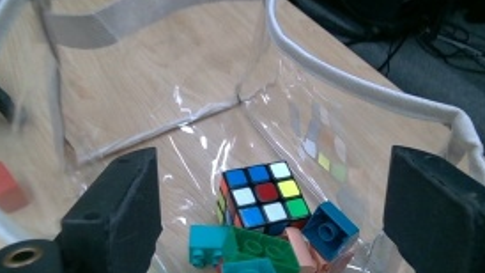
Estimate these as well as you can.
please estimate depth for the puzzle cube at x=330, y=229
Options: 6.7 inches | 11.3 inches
11.3 inches

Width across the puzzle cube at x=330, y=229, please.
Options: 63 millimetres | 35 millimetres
35 millimetres

